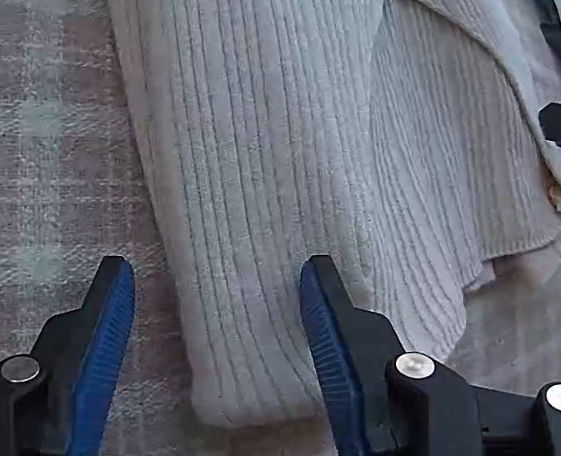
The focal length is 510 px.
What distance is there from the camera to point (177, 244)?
0.421ft

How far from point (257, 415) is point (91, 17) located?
4.81 inches

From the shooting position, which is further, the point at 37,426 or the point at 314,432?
the point at 314,432

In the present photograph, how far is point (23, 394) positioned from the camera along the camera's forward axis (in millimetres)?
73

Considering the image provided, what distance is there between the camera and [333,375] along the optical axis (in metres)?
0.099

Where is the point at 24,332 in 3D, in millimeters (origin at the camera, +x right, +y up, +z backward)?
(-62, -28, -115)

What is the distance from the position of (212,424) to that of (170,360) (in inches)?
0.85

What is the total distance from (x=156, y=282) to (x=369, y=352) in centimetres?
6.6

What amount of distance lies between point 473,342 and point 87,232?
172 mm

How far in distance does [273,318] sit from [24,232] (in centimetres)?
6.7

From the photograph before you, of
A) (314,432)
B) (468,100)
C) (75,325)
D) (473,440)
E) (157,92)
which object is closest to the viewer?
(473,440)

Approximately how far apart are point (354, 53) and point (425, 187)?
60 mm

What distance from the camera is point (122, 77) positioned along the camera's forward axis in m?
0.138

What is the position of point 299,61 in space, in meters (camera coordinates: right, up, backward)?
(0.006, 0.046, -0.138)

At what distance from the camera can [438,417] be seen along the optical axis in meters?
0.075

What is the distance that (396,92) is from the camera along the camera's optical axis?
0.184 meters

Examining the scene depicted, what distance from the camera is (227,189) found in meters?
0.130

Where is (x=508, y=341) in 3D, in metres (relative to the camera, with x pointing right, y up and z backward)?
(0.114, -0.060, -0.237)

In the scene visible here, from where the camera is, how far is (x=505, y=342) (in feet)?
0.775

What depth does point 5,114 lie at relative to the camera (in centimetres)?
11.7

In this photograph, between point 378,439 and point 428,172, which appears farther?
point 428,172

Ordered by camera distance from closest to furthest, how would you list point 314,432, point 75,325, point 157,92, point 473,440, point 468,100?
point 473,440 < point 75,325 < point 157,92 < point 314,432 < point 468,100

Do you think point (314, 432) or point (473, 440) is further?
point (314, 432)
